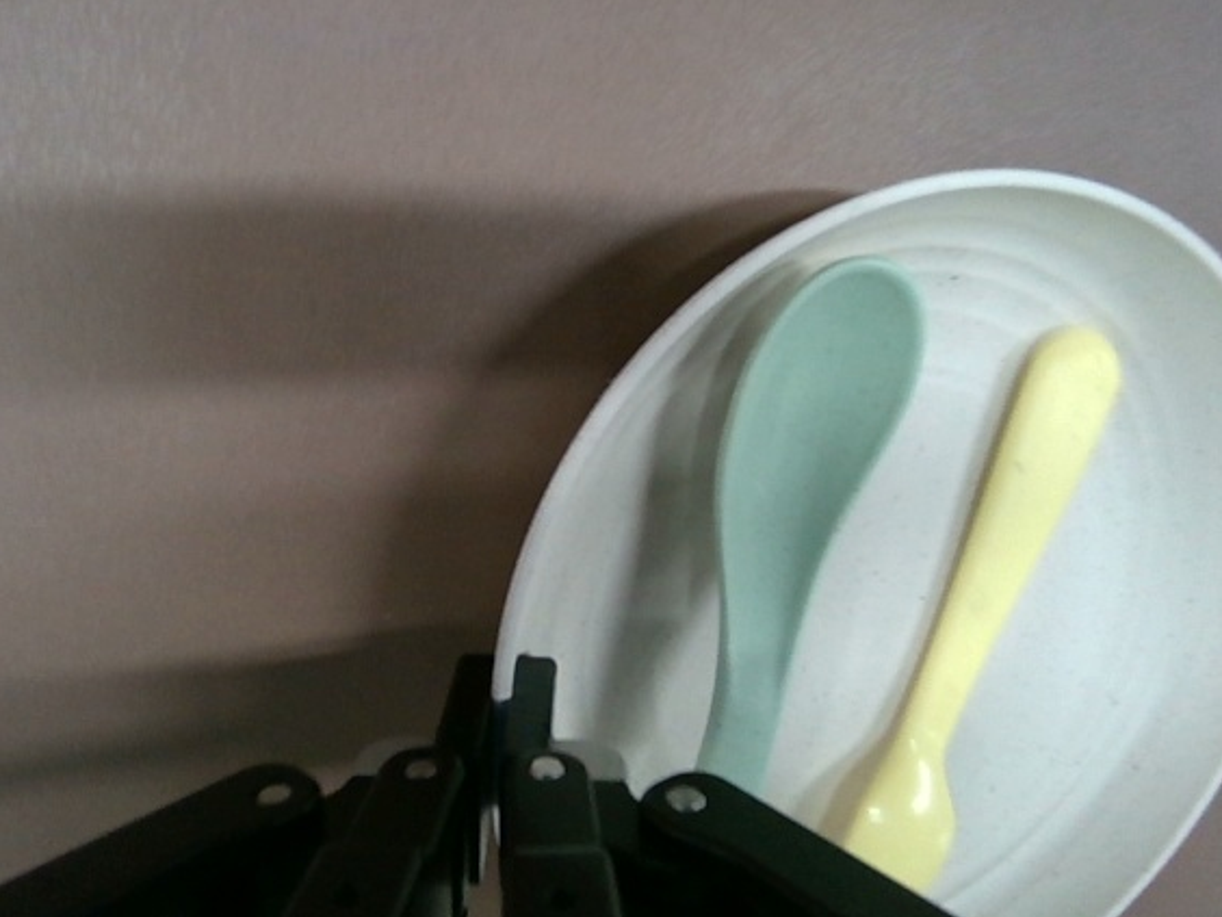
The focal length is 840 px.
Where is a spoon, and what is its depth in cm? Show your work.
Position in the image: (826, 380)
Edges: (717, 667), (873, 258)
Span in pixels = √((873 - 717)² + (667 - 258)²) = 438 px
Real span ≈ 8.5 cm
Distance = focal length · real span / span in pixels = 840 · 8.5 / 438 = 16.3 cm
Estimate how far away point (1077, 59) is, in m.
0.18
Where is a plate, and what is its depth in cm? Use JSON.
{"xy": [1101, 731], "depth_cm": 21.5}
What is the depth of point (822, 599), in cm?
18.9
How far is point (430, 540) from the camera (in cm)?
15.9
